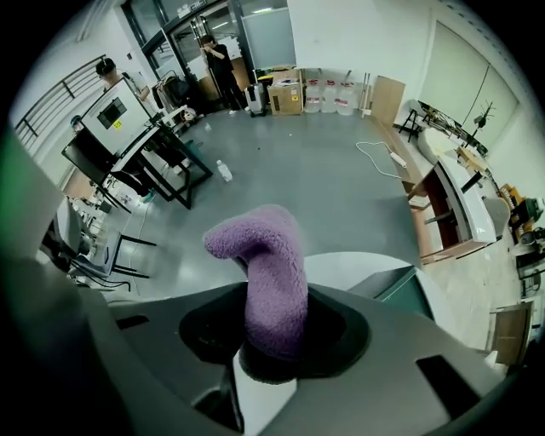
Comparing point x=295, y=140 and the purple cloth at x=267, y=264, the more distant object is point x=295, y=140.
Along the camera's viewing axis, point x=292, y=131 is 1515mm out.
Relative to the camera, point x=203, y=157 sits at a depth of 1596mm.
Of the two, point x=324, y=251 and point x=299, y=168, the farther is point x=299, y=168.
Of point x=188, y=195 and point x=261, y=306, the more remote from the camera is point x=188, y=195.
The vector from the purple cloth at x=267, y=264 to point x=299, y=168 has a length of 1230mm.
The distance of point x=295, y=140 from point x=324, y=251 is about 1333mm.
